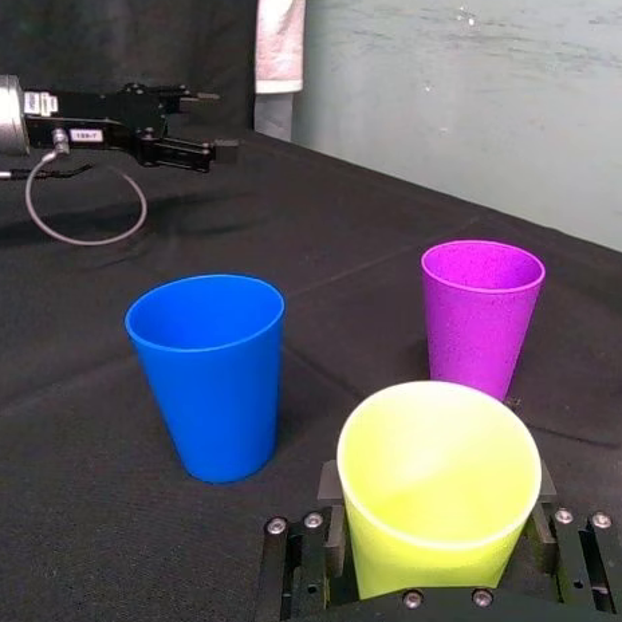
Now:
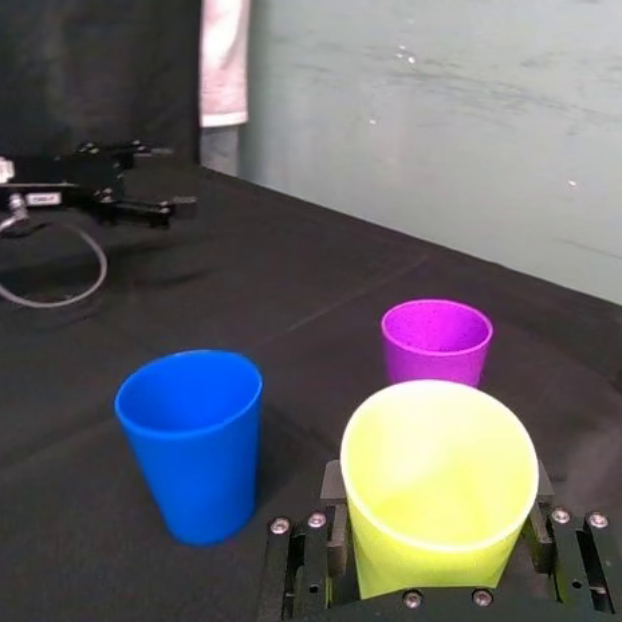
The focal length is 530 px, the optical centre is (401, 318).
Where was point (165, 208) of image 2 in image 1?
[206, 150]
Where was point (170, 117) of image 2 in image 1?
[225, 80]
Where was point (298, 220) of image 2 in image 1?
[345, 180]
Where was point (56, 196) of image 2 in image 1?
[99, 133]
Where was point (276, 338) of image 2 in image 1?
[314, 288]
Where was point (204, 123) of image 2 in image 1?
[259, 90]
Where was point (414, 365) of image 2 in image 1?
[456, 302]
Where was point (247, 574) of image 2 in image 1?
[261, 515]
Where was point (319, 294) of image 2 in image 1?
[362, 249]
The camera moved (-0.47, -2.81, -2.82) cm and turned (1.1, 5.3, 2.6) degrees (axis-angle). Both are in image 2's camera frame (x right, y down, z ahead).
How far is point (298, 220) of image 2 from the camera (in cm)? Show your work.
Same point in image 1: (345, 180)
Lens distortion: small
Corrected for the turn = (345, 180) rotated by (-1.1, -5.3, -2.6) degrees = (289, 193)
Disparity in y = 193 - 220 = -27 px
Pixels from centre = 193 - 318 = -125 px
Depth = (focal length · move down - pixels from centre · move ahead) / disparity = (530 · (-2.81) - (-125) · (-2.82)) / (-27) = (-1489.3 - 352.5) / (-27) = -1841.8 / (-27) = 68.2 cm
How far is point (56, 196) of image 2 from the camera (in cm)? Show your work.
Same point in image 1: (99, 133)
Lens distortion: small
Corrected for the turn = (99, 133) rotated by (-1.1, -5.3, -2.6) degrees = (24, 149)
Disparity in y = 149 - 196 = -47 px
Pixels from centre = 149 - 318 = -169 px
Depth = (focal length · move down - pixels from centre · move ahead) / disparity = (530 · (-2.81) - (-169) · (-2.82)) / (-47) = (-1489.3 - 476.58) / (-47) = -1965.88 / (-47) = 41.8 cm
